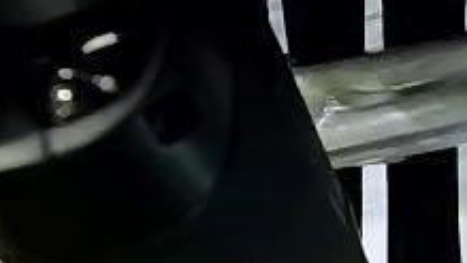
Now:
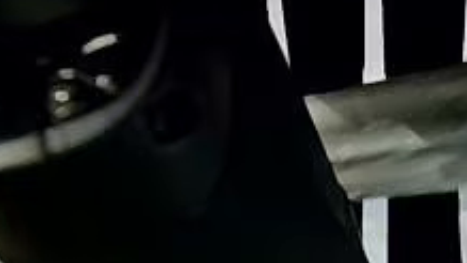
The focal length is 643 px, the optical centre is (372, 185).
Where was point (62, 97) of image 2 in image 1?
on the gripper
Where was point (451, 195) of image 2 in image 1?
on the gripper
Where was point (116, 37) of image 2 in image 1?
on the gripper
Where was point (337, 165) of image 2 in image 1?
on the gripper
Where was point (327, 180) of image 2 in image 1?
on the gripper
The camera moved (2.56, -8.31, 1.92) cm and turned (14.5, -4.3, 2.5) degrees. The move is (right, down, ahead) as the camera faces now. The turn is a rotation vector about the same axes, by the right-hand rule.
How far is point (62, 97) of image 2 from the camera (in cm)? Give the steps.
Match in image 1: it moves with the camera, so can't triangulate
Depth ≈ 5.5 cm
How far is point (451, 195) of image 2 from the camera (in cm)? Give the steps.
Match in image 1: it moves with the camera, so can't triangulate
Depth ≈ 11.3 cm
